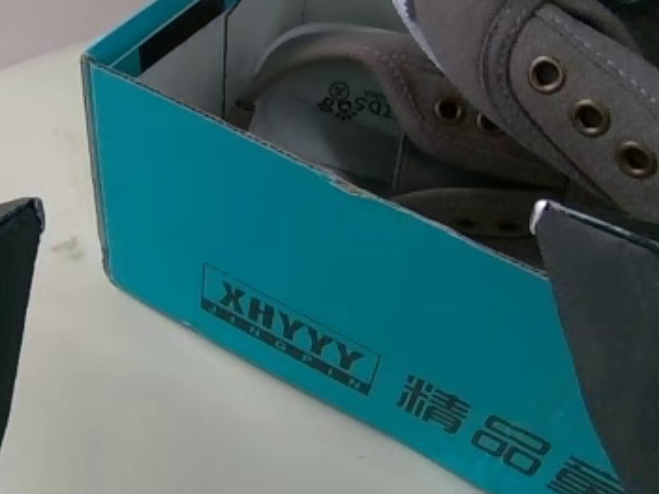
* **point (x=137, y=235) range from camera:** 183 mm
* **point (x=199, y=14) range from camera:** 184 mm
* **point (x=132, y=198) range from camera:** 174 mm
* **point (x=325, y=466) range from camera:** 189 mm
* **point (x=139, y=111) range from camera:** 153 mm
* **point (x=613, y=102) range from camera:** 139 mm
